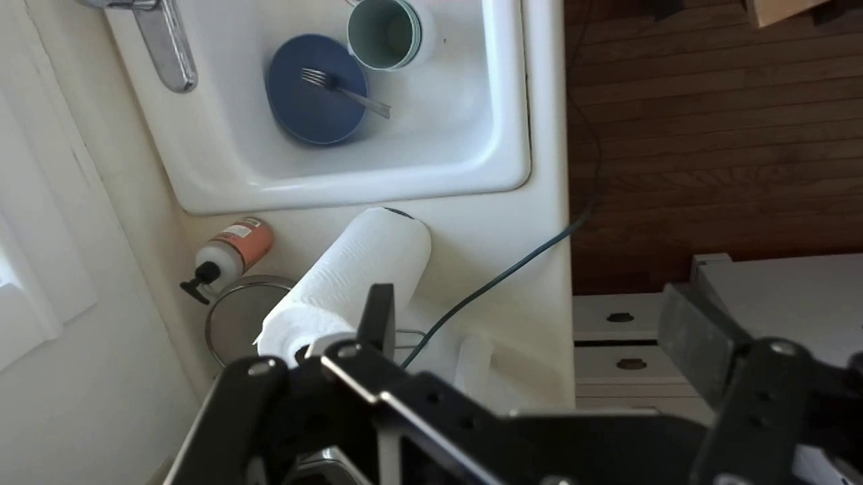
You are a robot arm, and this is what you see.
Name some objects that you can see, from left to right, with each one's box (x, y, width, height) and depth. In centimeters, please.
1. chrome faucet: [77, 0, 121, 94], 67.2 cm
2. white sink: [109, 0, 421, 214], 81.4 cm
3. soap pump bottle: [179, 217, 95, 87], 68.8 cm
4. round metal strainer: [205, 276, 90, 91], 79.3 cm
5. white paper towel roll: [256, 207, 175, 160], 63.5 cm
6. blue plate: [266, 34, 101, 111], 82.1 cm
7. metal fork: [301, 67, 91, 52], 79.4 cm
8. green cup: [347, 0, 87, 71], 67.5 cm
9. white drawer cabinet: [573, 293, 90, 49], 149.3 cm
10. white drawer cabinet: [574, 346, 113, 41], 132.5 cm

